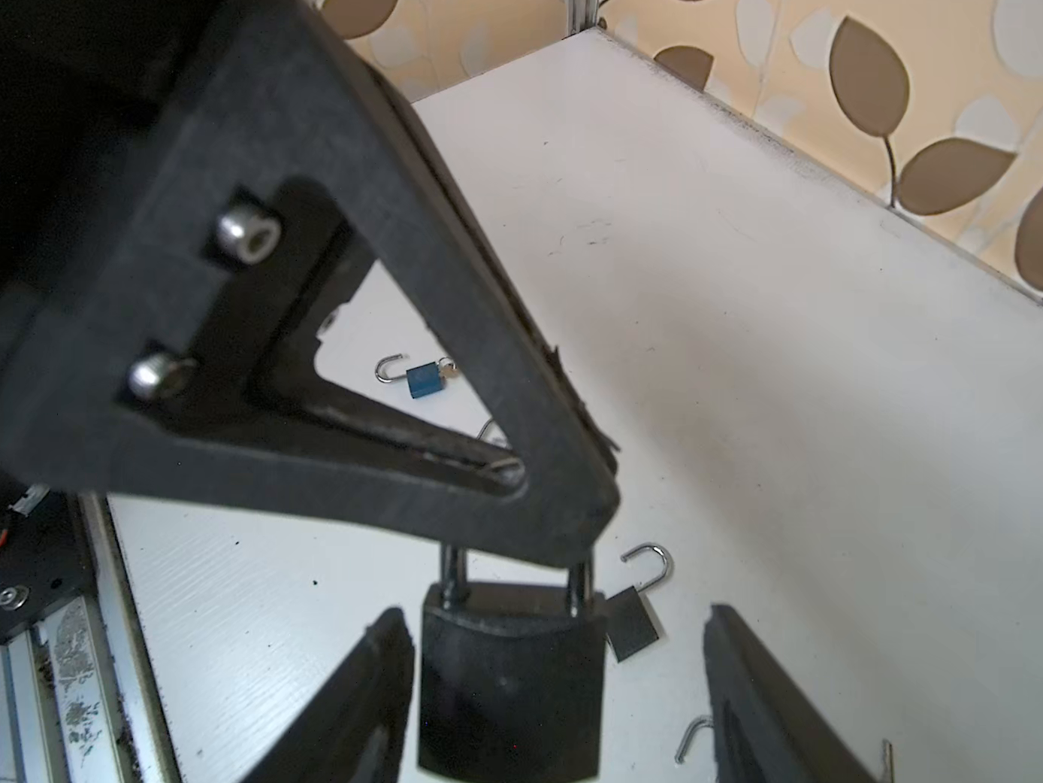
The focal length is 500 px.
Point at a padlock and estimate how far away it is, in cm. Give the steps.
Position in the image: (514, 654)
Edge pixels: (420, 663), (603, 673)
Size in pixels = √((603 − 420)² + (673 − 663)²) = 183 px
Physical size ≈ 3.0 cm
Depth = focal length × physical size ÷ size in pixels = 500 × 3.0 ÷ 183 = 8.2 cm
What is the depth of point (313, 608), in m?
0.32
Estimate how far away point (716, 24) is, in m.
0.62
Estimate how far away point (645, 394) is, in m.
0.41
